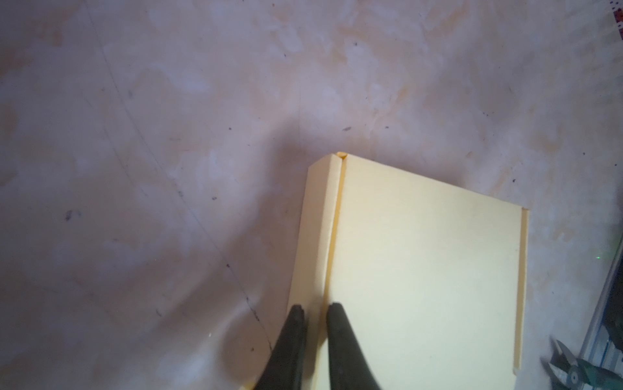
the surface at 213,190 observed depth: 11.8 centimetres
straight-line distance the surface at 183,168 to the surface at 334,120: 9.3 centimetres
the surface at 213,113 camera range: 11.9 centimetres
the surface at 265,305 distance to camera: 12.7 centimetres
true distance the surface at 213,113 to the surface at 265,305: 10.5 centimetres
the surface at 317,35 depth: 14.3 centimetres
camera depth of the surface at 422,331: 11.7 centimetres
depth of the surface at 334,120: 14.6 centimetres
